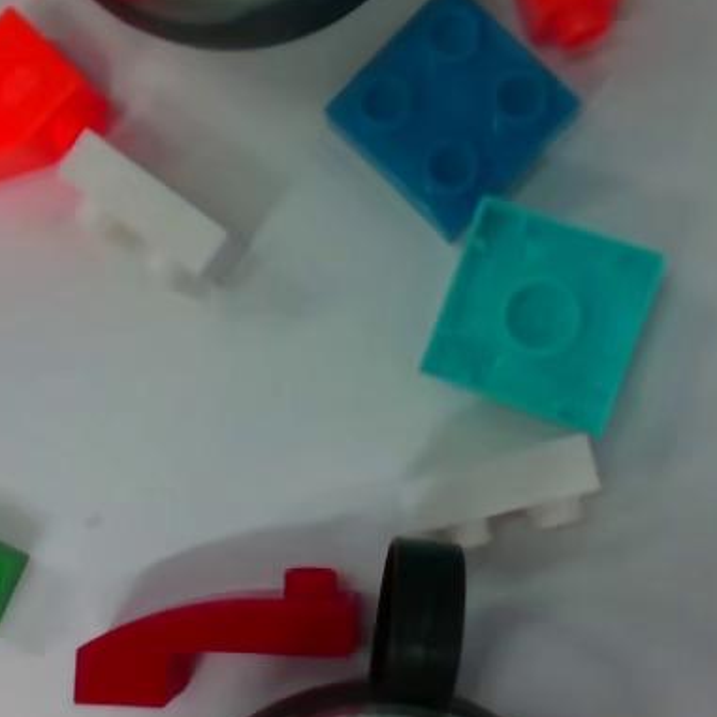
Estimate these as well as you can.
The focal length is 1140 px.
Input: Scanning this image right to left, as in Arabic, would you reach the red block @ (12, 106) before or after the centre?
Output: after
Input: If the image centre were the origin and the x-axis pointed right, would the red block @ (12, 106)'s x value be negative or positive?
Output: negative
